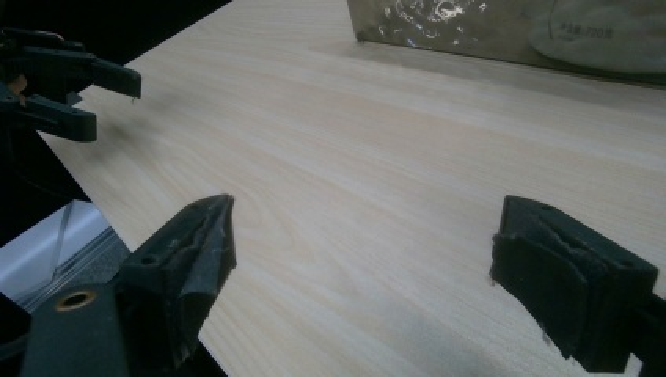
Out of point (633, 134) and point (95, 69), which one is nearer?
point (633, 134)

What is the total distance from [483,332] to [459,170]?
8.9 cm

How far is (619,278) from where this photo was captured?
0.061 metres

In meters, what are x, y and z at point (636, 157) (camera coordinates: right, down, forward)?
(0.150, -0.015, 0.167)

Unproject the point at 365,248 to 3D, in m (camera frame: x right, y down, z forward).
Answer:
(0.017, 0.031, 0.174)

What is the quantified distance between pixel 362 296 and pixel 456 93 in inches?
6.27

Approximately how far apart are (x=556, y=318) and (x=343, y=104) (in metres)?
0.219

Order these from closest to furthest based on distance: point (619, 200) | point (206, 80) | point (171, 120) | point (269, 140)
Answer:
1. point (619, 200)
2. point (269, 140)
3. point (171, 120)
4. point (206, 80)

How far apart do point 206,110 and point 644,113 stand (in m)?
0.322

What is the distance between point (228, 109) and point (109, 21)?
102.5cm

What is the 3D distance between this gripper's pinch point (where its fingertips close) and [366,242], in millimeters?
68

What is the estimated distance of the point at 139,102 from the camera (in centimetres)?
37.7

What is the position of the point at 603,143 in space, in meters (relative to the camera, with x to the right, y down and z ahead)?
(0.142, -0.023, 0.178)

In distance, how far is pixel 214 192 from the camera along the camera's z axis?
0.237 meters

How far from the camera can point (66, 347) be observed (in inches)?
1.96

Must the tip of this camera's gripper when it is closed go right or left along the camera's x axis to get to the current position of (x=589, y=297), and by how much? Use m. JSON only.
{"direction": "right", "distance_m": 0.041}

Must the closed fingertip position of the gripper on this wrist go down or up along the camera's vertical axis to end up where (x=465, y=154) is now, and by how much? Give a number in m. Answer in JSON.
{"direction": "up", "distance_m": 0.026}

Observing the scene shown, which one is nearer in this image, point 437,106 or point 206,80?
point 437,106

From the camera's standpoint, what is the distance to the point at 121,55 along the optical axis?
3.584 ft

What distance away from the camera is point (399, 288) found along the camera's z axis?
6.12 inches

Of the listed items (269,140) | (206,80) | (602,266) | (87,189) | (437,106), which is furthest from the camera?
(206,80)

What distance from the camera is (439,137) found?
21.4 cm

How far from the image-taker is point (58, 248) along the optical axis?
4.001 feet

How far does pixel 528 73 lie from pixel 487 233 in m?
0.136

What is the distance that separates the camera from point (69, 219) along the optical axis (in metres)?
1.305

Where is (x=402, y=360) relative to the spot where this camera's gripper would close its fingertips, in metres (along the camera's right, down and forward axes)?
(0.019, 0.062, 0.023)

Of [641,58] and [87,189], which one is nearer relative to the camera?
[641,58]
